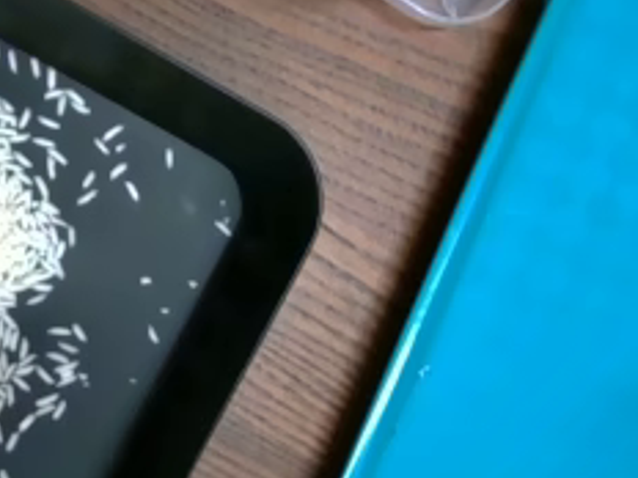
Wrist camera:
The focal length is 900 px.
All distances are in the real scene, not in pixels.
From the spot at column 303, row 108 to the spot at column 512, row 116 it is 7 centimetres.
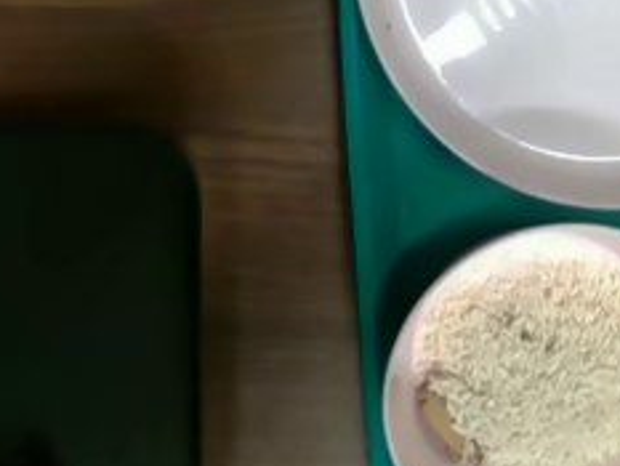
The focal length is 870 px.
From the spot at column 190, row 307 to the spot at column 504, row 6 it is 16 centimetres.
